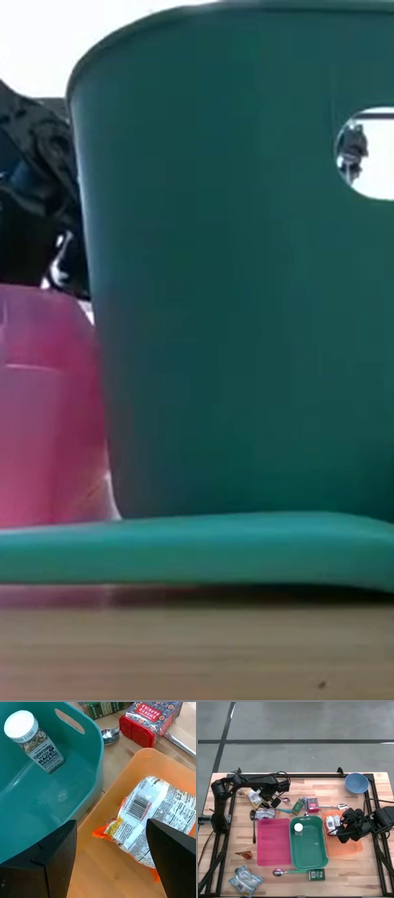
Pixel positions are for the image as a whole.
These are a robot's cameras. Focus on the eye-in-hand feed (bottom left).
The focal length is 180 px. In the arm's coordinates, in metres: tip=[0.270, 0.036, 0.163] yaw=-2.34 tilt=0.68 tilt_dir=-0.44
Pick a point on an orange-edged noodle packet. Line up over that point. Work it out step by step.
Orange-edged noodle packet: pixel (158, 805)
Spot straight below the gripper: (132, 840)
Offset right in the picture ≈ 0.036 m
Offset up in the picture ≈ 0.043 m
Picture right, in the arm's axes = (cos(yaw), sin(yaw)) = (cos(-2.34), sin(-2.34)) = (-0.696, -0.718)
Picture up, in the arm's axes = (-sin(yaw), cos(yaw)) = (0.718, -0.696)
Move = offset right · picture right + offset up · picture up = 0.036 · (-0.696, -0.718) + 0.043 · (0.718, -0.696) = (0.006, -0.056) m
Target = tip + move = (0.270, 0.036) + (0.006, -0.056) = (0.276, -0.020) m
Length of the move = √(0.006² + (-0.056)²) = 0.056 m
Lined up before the move (within 0.02 m)? 0.056 ≥ 0.02, so no
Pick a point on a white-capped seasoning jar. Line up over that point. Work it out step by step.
White-capped seasoning jar: pixel (31, 742)
Spot straight below the gripper: (132, 840)
Offset right in the picture ≈ -0.128 m
Offset up in the picture ≈ 0.132 m
Picture right, in the arm's axes = (cos(yaw), sin(yaw)) = (cos(-2.34), sin(-2.34)) = (-0.696, -0.718)
Picture up, in the arm's axes = (-sin(yaw), cos(yaw)) = (0.718, -0.696)
Move = offset right · picture right + offset up · picture up = -0.128 · (-0.696, -0.718) + 0.132 · (0.718, -0.696) = (0.184, 0.000) m
Target = tip + move = (0.270, 0.036) + (0.184, 0.000) = (0.454, 0.036) m
Length of the move = √(0.184² + 0.000²) = 0.184 m
Lined up before the move (within 0.02 m)? 0.184 ≥ 0.02, so no
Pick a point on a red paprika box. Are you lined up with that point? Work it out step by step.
Red paprika box: pixel (154, 719)
Spot straight below the gripper: (132, 840)
Offset right in the picture ≈ 0.043 m
Offset up in the picture ≈ 0.182 m
Picture right, in the arm's axes = (cos(yaw), sin(yaw)) = (cos(-2.34), sin(-2.34)) = (-0.696, -0.718)
Picture up, in the arm's axes = (-sin(yaw), cos(yaw)) = (0.718, -0.696)
Move = offset right · picture right + offset up · picture up = 0.043 · (-0.696, -0.718) + 0.182 · (0.718, -0.696) = (0.101, -0.158) m
Target = tip + move = (0.270, 0.036) + (0.101, -0.158) = (0.371, -0.122) m
Length of the move = √(0.101² + (-0.158)²) = 0.188 m
Lined up (within 0.02 m)? 0.188 ≥ 0.02, so no
